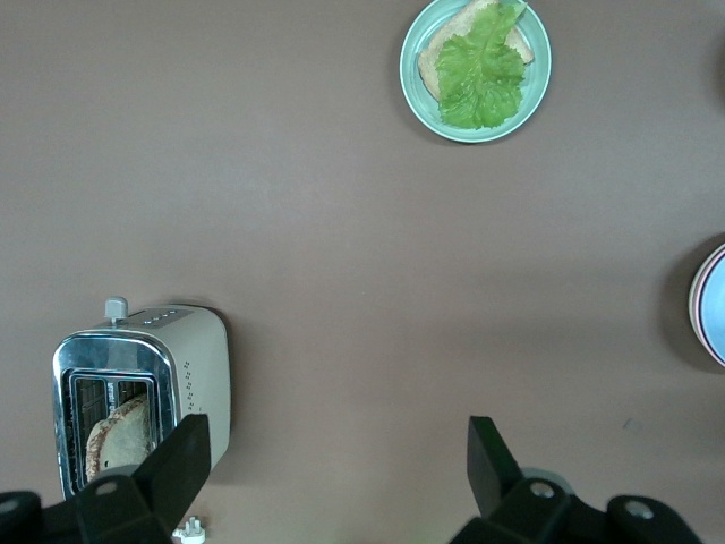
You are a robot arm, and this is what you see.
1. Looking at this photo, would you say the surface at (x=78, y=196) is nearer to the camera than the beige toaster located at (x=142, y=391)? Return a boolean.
False
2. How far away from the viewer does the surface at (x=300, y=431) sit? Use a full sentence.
The distance between the lens and the surface at (x=300, y=431) is 0.695 m.
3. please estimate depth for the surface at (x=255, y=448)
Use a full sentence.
Seen from the camera, the surface at (x=255, y=448) lies at a depth of 0.703 m.
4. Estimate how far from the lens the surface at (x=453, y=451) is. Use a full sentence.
From the look of it, the surface at (x=453, y=451) is 0.681 m from the camera.
